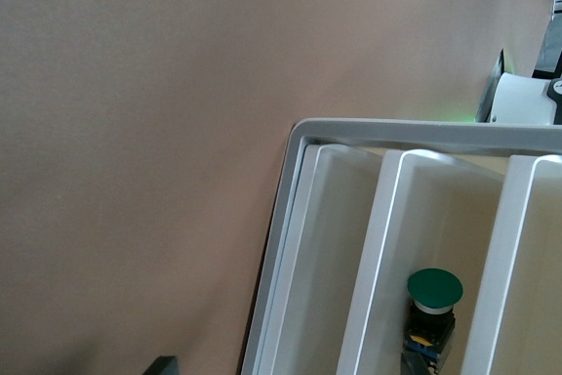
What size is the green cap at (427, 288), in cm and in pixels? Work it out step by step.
Real size ≈ 3.7 cm
Opposite edges: (408, 288), (461, 288)
Apparent size = 461 − 408 = 53 px
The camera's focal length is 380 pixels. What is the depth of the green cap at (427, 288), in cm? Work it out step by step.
Depth = focal length × real size / apparent size = 380 × 3.7 / 53 = 26.5 cm
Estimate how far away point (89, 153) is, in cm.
16.7
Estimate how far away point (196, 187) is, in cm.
21.7
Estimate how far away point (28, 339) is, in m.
0.16
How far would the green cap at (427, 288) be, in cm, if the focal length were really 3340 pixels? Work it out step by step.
Depth = focal length × real size / apparent size = 3340 × 3.7 / 53 = 233.2 cm
